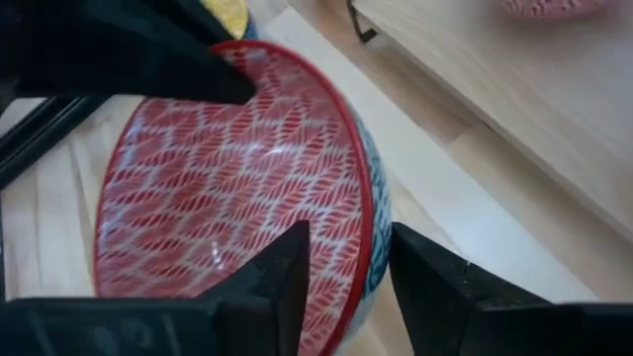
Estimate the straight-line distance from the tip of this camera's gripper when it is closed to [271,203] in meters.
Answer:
0.039

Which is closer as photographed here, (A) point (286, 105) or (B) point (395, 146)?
(A) point (286, 105)

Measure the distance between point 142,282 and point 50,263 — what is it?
30.8 cm

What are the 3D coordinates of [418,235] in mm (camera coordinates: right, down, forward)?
(28, 15, 91)

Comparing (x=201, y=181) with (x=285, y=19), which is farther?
(x=285, y=19)

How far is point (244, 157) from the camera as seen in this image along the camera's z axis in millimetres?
135

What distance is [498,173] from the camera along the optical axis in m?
0.243

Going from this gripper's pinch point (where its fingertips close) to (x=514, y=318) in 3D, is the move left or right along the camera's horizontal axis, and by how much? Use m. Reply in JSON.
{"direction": "right", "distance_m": 0.017}

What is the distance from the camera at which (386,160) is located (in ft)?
0.897

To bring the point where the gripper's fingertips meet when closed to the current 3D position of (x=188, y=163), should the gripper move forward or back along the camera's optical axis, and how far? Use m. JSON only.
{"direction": "forward", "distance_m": 0.030}

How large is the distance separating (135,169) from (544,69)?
25.3cm

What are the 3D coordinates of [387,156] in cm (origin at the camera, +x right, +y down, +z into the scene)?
(5.6, -2.1, 27.4)

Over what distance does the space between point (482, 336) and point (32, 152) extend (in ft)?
1.742

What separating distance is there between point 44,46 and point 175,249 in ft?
0.272

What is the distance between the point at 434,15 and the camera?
25.6 centimetres

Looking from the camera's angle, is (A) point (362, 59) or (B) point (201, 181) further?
(A) point (362, 59)

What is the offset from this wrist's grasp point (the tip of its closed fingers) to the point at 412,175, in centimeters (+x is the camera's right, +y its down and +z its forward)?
(6.4, -2.3, 15.2)

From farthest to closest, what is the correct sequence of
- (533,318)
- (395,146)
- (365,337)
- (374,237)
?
(395,146), (365,337), (374,237), (533,318)

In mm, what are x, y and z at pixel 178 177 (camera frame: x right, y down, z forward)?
(-62, -2, 140)

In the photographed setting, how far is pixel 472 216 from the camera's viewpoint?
0.238 metres

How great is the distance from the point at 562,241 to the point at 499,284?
200 mm

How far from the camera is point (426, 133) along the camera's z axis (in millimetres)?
270

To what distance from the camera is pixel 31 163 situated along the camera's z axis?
409 millimetres

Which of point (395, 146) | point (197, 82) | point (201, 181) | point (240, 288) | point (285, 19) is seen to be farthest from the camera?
point (285, 19)

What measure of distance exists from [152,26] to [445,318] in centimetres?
11.6

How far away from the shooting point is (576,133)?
0.195 m

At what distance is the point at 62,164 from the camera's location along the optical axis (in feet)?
1.287
